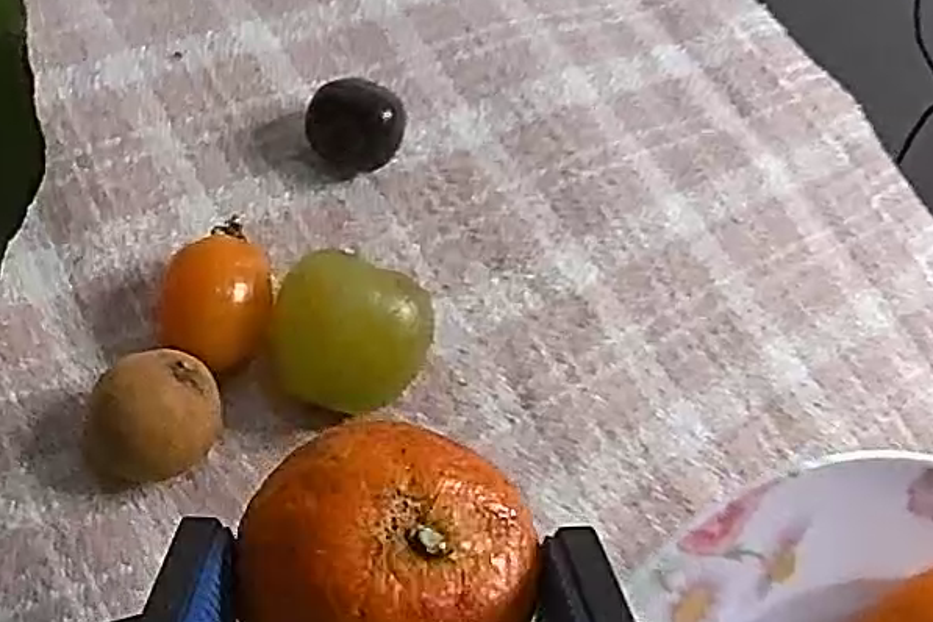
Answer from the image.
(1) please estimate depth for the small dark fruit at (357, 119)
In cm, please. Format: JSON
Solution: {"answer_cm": 22.6}
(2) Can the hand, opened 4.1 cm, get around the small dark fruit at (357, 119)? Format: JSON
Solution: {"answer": true}
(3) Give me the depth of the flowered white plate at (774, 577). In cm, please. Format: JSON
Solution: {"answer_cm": 17.4}
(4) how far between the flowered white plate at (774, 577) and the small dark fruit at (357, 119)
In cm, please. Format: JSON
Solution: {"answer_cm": 13.9}
